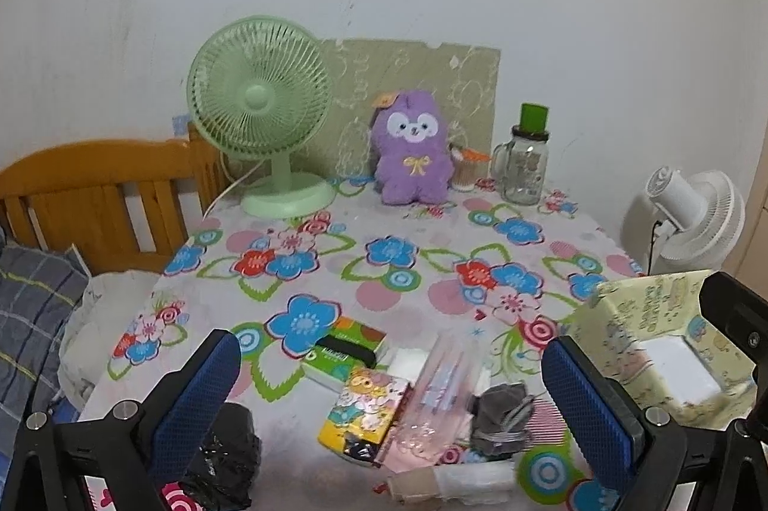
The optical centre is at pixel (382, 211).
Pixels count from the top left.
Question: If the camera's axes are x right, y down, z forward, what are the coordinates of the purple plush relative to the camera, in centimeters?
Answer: (3.6, -16.7, 63.0)

